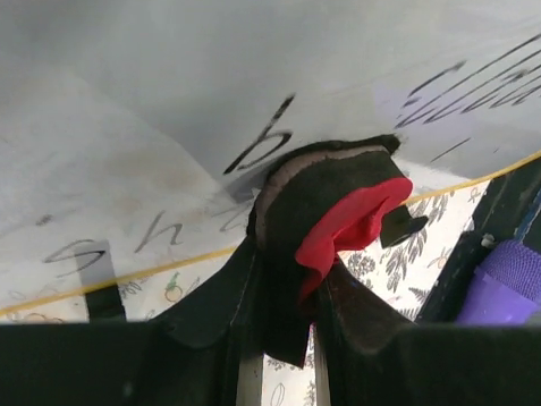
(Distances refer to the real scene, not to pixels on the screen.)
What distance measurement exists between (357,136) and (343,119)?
0.046 feet

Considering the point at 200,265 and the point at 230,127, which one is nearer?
the point at 230,127

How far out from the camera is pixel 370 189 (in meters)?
0.097

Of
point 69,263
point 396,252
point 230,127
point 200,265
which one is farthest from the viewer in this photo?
point 396,252

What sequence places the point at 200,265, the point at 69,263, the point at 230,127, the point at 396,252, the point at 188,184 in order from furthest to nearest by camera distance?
the point at 396,252
the point at 200,265
the point at 69,263
the point at 188,184
the point at 230,127

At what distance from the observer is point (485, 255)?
32.5 cm

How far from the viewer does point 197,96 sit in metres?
0.064

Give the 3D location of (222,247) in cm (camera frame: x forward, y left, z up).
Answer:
(19.0, 2.0, -1.9)

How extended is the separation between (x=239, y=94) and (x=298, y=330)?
0.070 m

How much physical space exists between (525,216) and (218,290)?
0.311 meters

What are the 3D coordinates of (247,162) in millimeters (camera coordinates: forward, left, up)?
(97, 5, 9)

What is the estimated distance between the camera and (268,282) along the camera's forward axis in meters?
0.113

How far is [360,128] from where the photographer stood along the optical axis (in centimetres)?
9.9

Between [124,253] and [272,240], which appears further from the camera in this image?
[124,253]

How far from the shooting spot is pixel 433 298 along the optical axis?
1.026ft

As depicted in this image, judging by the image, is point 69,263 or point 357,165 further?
point 69,263

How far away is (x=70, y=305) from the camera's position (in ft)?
0.641

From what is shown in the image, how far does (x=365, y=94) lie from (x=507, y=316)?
27.8 centimetres

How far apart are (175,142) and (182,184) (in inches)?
0.85

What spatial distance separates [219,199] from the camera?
0.117 m

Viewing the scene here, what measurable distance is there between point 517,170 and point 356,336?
0.294 metres

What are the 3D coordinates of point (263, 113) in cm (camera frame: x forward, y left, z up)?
(7.6, 0.1, 1.5)

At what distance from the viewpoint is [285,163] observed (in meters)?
0.103
